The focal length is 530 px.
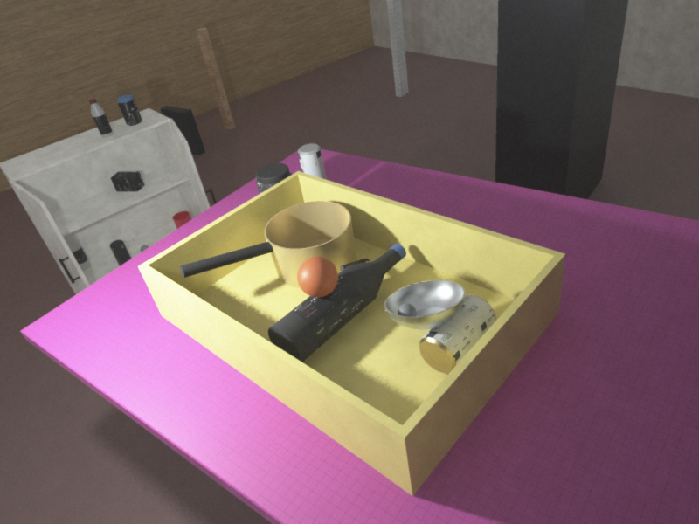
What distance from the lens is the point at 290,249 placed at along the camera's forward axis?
966 millimetres

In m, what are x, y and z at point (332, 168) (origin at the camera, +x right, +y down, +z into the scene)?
(-0.045, -0.248, 1.422)

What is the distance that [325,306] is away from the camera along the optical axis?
863 millimetres

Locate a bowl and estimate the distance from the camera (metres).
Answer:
[426, 303], 0.853 metres

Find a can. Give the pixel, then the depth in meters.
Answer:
(457, 334), 0.782 meters

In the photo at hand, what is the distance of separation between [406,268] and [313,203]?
0.239m

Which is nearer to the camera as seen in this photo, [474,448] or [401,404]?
[474,448]

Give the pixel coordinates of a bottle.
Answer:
(332, 306)

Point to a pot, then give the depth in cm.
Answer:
(294, 234), 112.4 cm

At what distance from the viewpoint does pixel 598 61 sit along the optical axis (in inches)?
80.29

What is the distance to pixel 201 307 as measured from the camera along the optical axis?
0.834 m

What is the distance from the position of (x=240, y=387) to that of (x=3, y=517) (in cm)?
128.5

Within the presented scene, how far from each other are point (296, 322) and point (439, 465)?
29.8 cm

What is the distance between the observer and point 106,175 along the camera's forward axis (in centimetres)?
260.8

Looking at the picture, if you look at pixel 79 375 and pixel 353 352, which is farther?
pixel 79 375

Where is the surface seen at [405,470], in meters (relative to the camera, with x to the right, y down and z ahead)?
(0.067, 0.248, 0.634)

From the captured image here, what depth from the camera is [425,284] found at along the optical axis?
0.860 meters

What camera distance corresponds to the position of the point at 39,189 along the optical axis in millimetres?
2441

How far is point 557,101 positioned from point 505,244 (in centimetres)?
133.8

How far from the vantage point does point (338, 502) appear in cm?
66.9

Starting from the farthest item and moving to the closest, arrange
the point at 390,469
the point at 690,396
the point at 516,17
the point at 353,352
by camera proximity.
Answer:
the point at 516,17 → the point at 353,352 → the point at 690,396 → the point at 390,469
